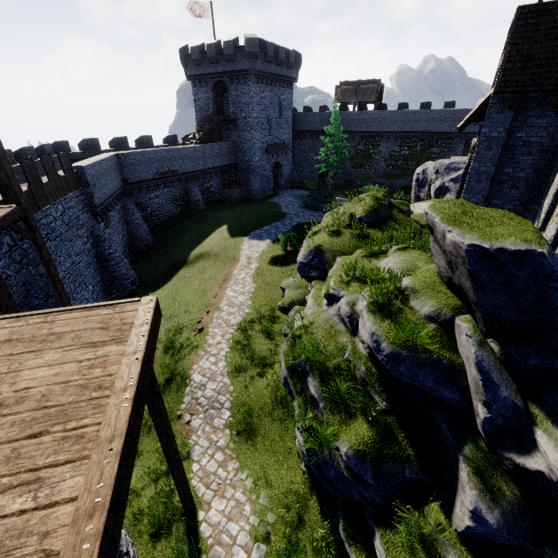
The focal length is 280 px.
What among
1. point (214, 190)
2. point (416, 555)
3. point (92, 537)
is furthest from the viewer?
point (214, 190)

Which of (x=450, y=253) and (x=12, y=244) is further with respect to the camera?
(x=12, y=244)

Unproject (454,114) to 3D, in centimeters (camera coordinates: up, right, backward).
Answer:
(2042, 2175, -3501)

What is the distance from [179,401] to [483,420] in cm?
985

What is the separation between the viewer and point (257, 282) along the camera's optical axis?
1788cm

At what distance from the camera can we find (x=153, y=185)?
28952 mm

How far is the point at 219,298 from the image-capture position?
16.8 m

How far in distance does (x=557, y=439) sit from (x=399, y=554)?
321 centimetres

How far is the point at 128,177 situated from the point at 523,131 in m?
28.3

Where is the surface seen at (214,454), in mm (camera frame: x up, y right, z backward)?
(-5586, -2048, -9098)

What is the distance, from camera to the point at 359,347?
23.9ft

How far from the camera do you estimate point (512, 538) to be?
434 cm

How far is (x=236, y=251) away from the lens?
2308 cm

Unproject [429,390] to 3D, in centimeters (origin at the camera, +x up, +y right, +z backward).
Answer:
(-222, 300, -567)

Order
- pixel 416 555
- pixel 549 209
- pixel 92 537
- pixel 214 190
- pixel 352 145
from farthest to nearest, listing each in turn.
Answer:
pixel 352 145, pixel 214 190, pixel 549 209, pixel 416 555, pixel 92 537

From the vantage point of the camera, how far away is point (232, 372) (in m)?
11.4

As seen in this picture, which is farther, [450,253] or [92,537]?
[450,253]

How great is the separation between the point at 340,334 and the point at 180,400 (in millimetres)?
7092

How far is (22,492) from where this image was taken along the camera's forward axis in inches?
114

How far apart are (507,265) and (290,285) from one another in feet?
39.2

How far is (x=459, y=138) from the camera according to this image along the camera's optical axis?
118 feet

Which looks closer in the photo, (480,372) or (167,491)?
(480,372)

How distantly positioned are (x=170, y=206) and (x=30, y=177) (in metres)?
18.7
